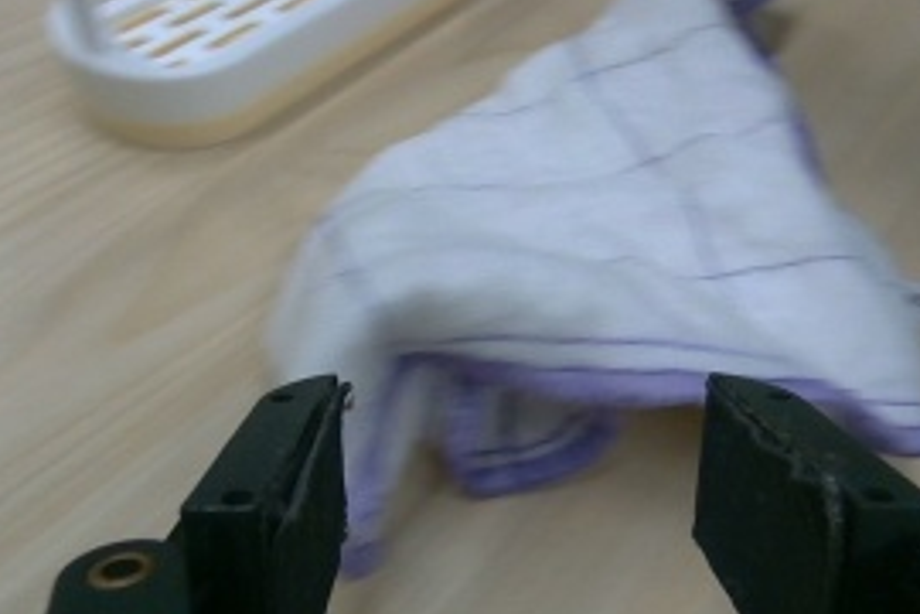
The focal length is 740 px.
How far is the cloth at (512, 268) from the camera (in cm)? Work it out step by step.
Actual size ≈ 14.0 cm
Edge pixels: (270, 320), (833, 201)
Size in the image = √((833 − 270)² + (320 − 201)²) = 575 px
Distance = focal length × actual size / size in the image = 740 × 14.0 / 575 = 18.0 cm
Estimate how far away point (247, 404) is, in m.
0.173
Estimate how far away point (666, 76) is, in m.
0.209
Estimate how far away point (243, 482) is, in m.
0.076
